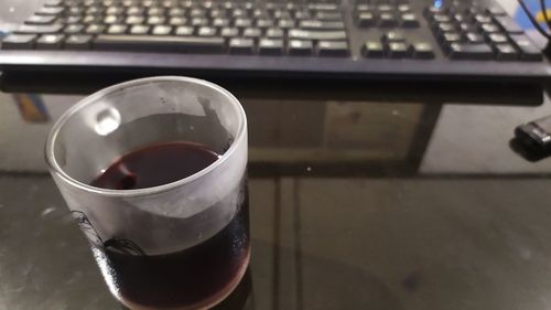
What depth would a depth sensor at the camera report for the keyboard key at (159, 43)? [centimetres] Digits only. 46.0
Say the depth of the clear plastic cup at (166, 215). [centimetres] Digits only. 26.4
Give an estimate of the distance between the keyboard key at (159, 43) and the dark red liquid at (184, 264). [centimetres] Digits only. 22.3
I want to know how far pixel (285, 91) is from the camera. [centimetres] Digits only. 46.7
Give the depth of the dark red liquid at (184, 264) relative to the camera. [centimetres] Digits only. 27.9
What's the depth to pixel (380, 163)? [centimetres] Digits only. 39.7
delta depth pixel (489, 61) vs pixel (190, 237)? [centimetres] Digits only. 17.8
